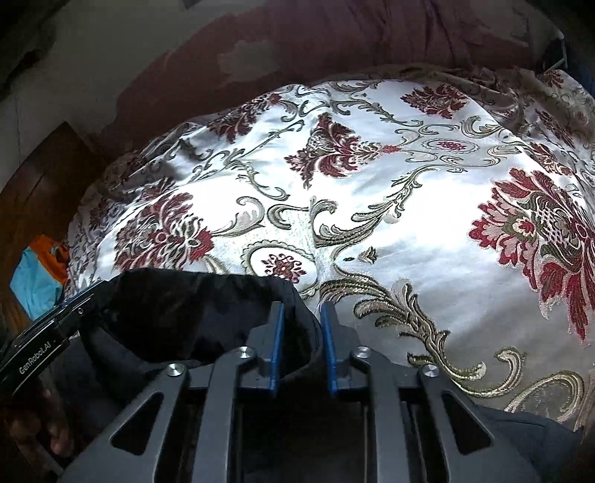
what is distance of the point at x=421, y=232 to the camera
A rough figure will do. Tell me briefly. About 13 cm.
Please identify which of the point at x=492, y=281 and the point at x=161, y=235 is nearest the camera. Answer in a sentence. The point at x=492, y=281 is nearer.
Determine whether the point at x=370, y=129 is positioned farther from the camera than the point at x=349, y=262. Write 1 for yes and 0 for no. 1
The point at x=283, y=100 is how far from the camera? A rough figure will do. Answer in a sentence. The point at x=283, y=100 sits about 38 cm away.
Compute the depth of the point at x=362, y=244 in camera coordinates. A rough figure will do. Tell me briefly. Roughly 16 cm from the viewpoint.
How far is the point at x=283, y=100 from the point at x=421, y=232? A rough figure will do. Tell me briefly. Roughly 40 cm in a straight line.
